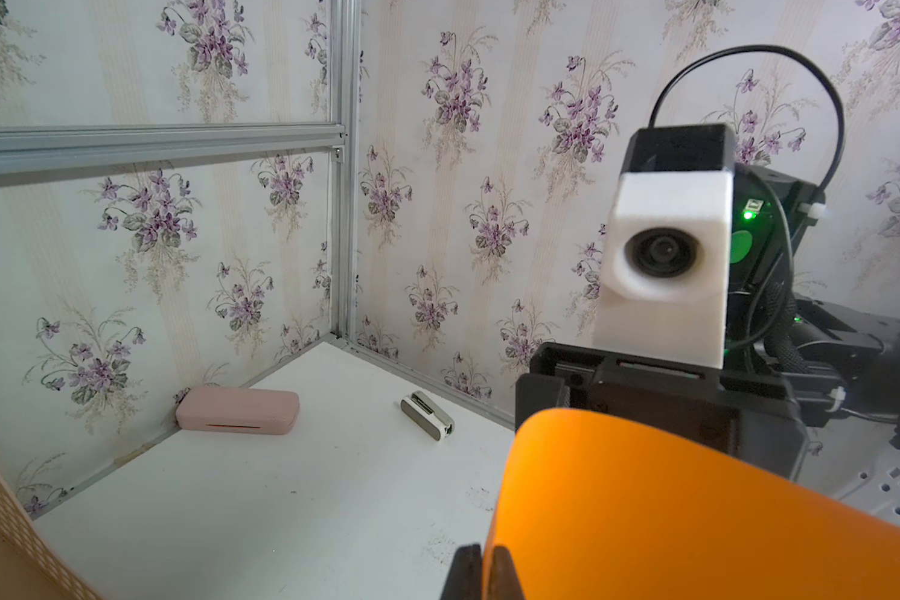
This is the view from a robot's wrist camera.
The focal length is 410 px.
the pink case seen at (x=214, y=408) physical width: 6.8 cm
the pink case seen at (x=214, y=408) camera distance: 62.8 cm
